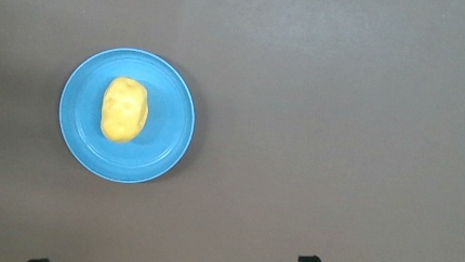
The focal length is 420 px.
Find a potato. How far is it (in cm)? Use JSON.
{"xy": [123, 109], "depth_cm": 57.1}
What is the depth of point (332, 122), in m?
0.618
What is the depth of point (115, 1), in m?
0.606
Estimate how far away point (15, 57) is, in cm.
62.7
